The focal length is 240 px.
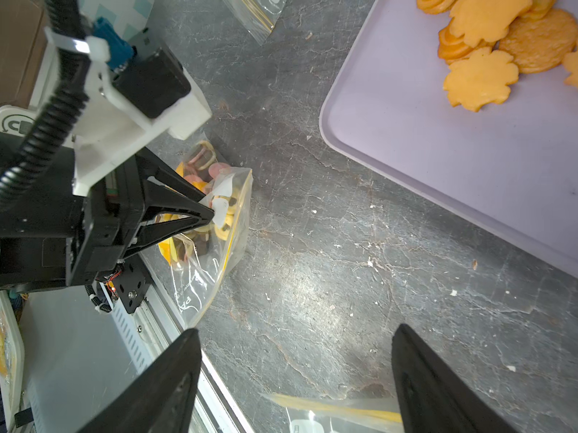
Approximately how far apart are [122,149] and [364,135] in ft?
0.639

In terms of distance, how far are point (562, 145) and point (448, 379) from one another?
0.623ft

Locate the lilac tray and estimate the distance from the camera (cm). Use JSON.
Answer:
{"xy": [514, 187], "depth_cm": 17.2}

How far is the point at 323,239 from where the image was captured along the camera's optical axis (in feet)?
0.806

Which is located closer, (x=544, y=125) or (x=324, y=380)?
(x=544, y=125)

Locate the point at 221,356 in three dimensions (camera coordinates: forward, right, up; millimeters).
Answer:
(300, -82, -158)

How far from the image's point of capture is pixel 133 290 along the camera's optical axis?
39.0 centimetres

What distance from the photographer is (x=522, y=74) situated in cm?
17.4

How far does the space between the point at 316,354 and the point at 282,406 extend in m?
0.067

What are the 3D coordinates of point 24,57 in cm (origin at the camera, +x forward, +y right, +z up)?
(31.5, -34.4, 19.3)

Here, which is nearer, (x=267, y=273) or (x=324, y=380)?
(x=324, y=380)

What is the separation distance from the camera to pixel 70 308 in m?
0.522

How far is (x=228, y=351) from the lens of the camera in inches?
11.62

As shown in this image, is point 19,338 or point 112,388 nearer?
point 112,388

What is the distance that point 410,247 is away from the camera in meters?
0.205

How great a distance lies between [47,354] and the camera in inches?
22.18

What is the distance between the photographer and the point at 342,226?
0.237m

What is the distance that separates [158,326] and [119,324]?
10.5cm
